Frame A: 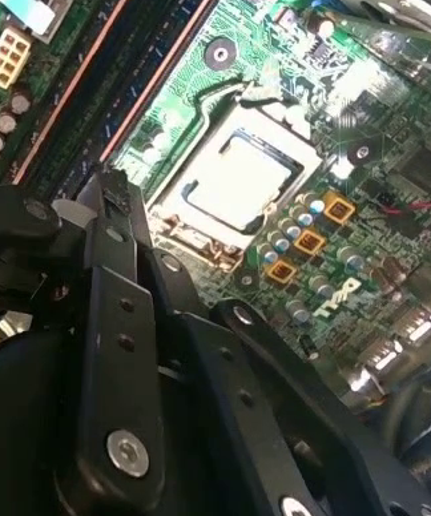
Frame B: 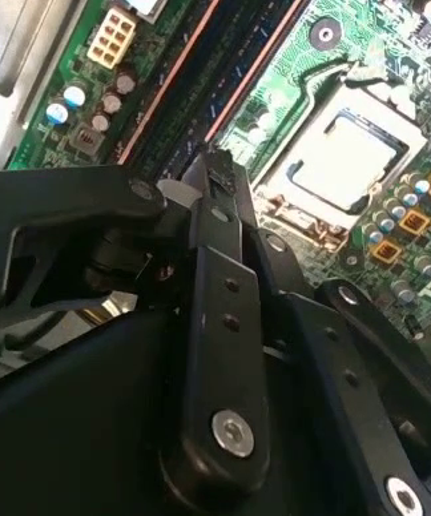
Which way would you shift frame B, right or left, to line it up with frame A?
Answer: Left.
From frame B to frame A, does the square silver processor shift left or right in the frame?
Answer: Left.
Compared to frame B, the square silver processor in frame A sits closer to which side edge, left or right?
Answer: Left.
